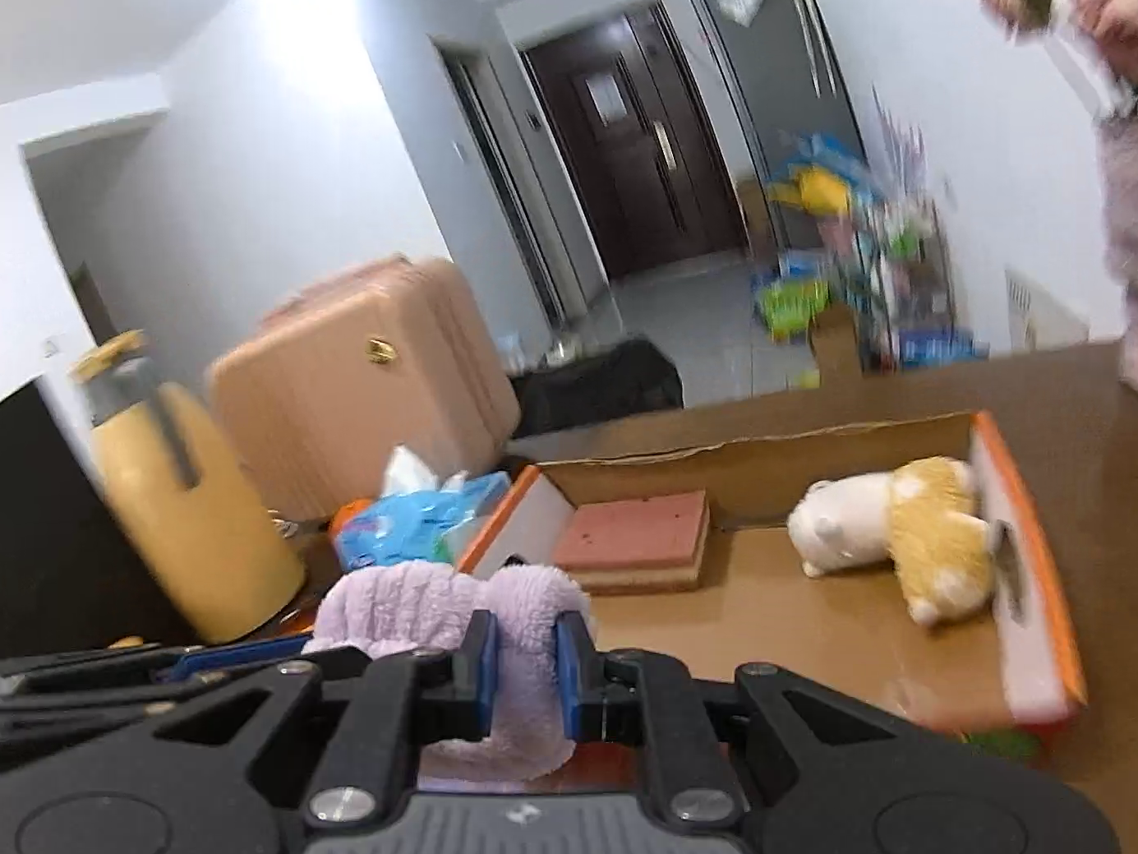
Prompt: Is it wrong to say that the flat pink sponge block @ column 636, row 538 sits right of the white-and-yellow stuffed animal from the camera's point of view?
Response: yes

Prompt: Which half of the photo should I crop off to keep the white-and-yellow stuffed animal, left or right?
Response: left

